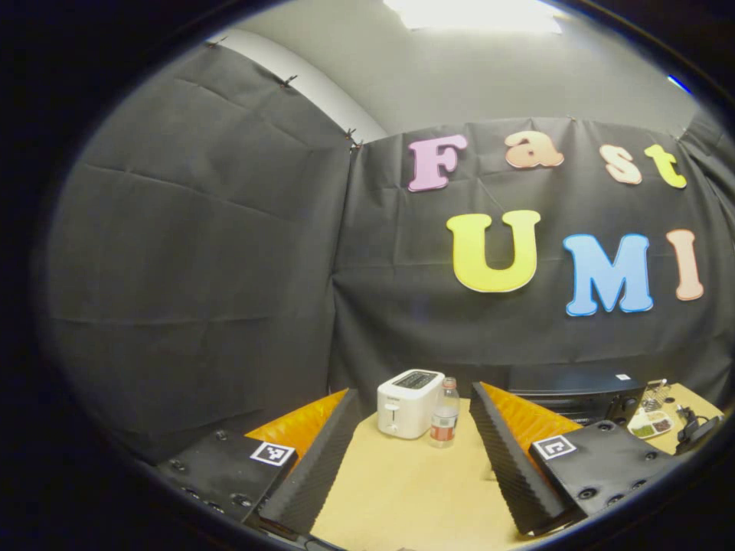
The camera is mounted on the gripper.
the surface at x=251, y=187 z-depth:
79 centimeters
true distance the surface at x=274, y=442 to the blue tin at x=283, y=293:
not visible
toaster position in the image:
x=408, y=402
